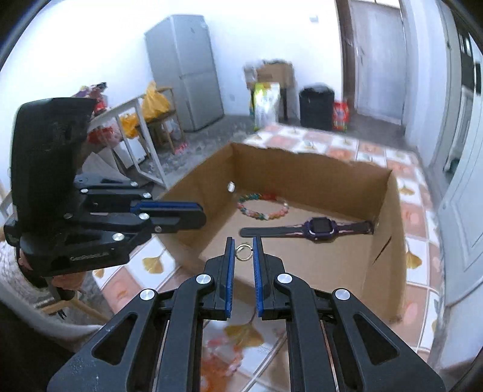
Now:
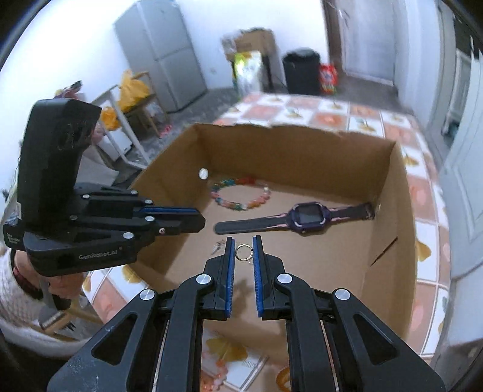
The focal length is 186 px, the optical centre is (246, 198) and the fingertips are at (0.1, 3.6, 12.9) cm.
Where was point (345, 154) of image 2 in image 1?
[352, 179]
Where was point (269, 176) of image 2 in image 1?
[288, 195]
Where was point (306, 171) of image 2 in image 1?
[320, 191]
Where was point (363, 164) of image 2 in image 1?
[365, 188]
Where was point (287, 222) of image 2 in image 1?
[303, 231]
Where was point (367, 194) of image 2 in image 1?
[369, 213]
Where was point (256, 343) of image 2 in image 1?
[273, 329]
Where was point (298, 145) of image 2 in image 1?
[313, 170]
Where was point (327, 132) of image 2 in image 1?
[338, 160]
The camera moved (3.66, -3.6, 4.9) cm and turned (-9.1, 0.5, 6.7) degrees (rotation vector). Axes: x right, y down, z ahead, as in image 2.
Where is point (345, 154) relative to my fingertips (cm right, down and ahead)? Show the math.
Same point in image 1: (352, 179)
Lens distortion: large, but it has little effect on this depth
With the camera's turn undone = (352, 179) rotated by (9.1, -0.5, -6.7) degrees = (349, 136)
Disparity in y = 136 - 154 = -18 px
Pixels from centre = 136 - 198 = -62 px
Depth = (focal length * move down - pixels from centre * move ahead) / disparity = (186 * (-3.6) - (-62) * 4.9) / (-18) = (-669.6 - (-303.8)) / (-18) = -365.8 / (-18) = 20.3 cm
Right of the camera: about 12.4 cm
Down from the camera: about -5.5 cm
Offset = (right, down, depth) - fingertips = (12.4, -5.5, 20.3) - (0.1, 3.6, 12.9) = (12.3, -9.1, 7.4) cm
Between the fingers? no
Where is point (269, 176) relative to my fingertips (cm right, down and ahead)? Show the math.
Same point in image 1: (288, 195)
Lens distortion: small
With the camera's turn undone = (288, 195) rotated by (9.1, -0.5, -6.7) degrees = (285, 160)
Disparity in x = 285 - 269 = 16 px
Pixels from centre = 285 - 246 = 39 px
Depth = (focal length * move right - pixels from centre * move ahead) / disparity = (186 * 3.66 - 39 * 4.9) / 16 = (680.76 - 191.1) / 16 = 489.66 / 16 = 30.6 cm
Right of the camera = (x - centre x) * depth / focal length = (269 - 246) * 30.6 / 186 = 3.8 cm
Down from the camera = (y - centre y) * depth / focal length = (176 - 198) * 30.6 / 186 = -3.6 cm
Offset = (right, down, depth) - fingertips = (3.8, -3.6, 30.6) - (0.1, 3.6, 12.9) = (3.7, -7.2, 17.7) cm
Between the fingers? no
